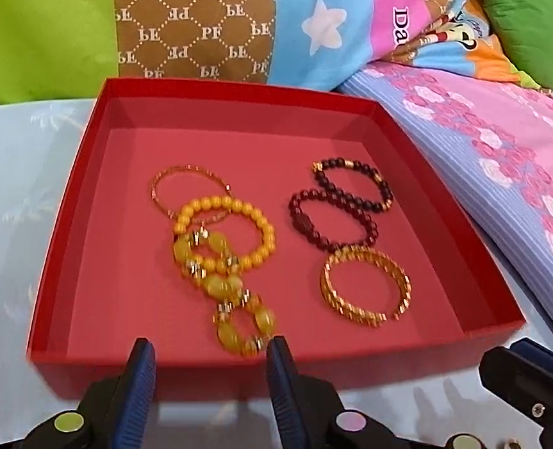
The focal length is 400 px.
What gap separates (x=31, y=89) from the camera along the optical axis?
0.286 metres

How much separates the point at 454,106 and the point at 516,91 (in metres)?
0.268

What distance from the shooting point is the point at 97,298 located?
7.58 inches

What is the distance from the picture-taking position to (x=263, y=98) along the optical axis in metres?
0.321

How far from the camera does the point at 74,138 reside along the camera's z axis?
28.9 centimetres

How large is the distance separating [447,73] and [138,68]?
16.73 inches

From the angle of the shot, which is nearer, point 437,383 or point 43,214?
point 437,383

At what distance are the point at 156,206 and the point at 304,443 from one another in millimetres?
206

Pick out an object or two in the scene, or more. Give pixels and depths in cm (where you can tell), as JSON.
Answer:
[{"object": "red box", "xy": [106, 187], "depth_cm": 25.5}, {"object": "thin gold bangle", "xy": [189, 189]}, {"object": "gold cuff", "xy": [366, 287], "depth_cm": 24.1}]

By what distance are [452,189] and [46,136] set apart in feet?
1.153

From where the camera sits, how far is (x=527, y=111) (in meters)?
0.501

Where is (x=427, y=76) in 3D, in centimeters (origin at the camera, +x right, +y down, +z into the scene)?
(20.6, -19.4, 47.0)

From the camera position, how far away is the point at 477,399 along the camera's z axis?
19.7cm

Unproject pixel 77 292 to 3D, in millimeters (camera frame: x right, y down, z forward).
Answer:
(-107, 37, 192)

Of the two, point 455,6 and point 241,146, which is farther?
point 455,6

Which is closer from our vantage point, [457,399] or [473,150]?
[457,399]

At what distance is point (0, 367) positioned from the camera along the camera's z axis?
150mm

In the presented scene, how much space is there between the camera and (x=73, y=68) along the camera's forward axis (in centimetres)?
28.9
